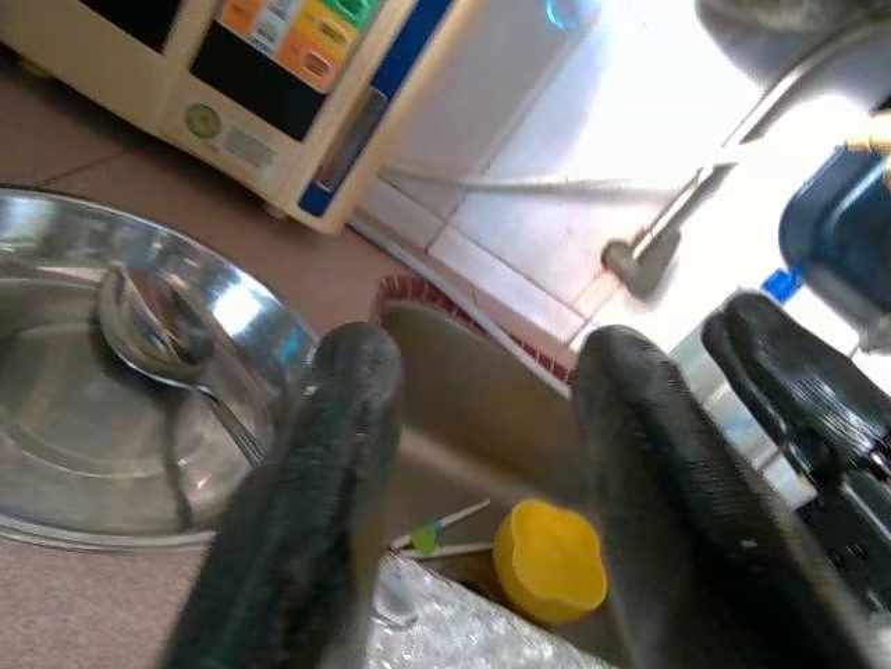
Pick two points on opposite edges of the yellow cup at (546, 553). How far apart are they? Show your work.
Real span ≈ 10.7 cm
Opposite edges: (536, 499), (559, 623)
Apparent span = √((559 - 536)² + (623 - 499)²) = 126 px
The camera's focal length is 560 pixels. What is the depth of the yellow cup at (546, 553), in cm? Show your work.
Depth = focal length × real span / apparent span = 560 × 10.7 / 126 = 47.6 cm
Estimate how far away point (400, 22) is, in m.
0.31
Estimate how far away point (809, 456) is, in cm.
19.4
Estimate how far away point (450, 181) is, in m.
0.52
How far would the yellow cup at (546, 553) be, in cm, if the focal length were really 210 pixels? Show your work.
Depth = focal length × real span / apparent span = 210 × 10.7 / 126 = 17.8 cm
